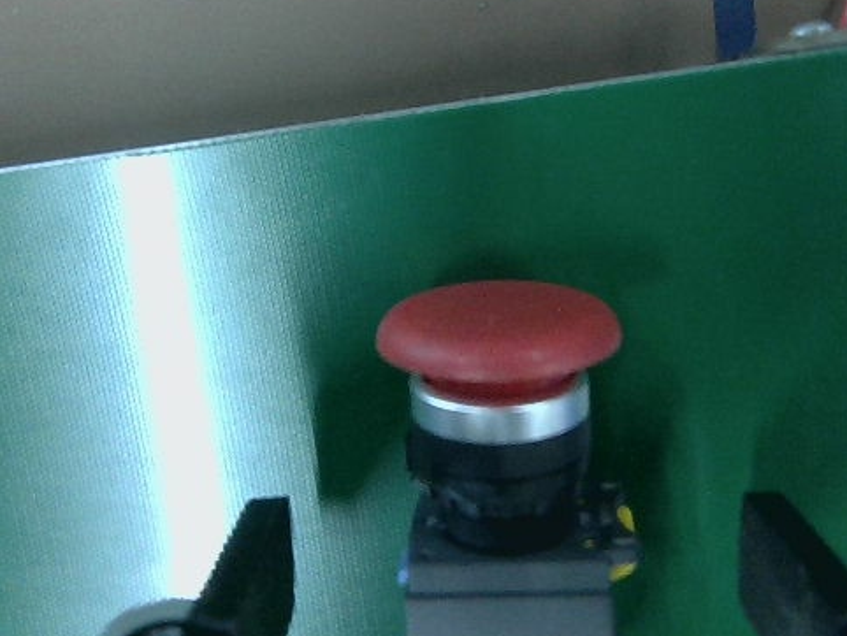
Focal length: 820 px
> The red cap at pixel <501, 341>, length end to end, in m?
0.042 m
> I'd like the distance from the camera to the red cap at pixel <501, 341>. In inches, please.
5.2 in
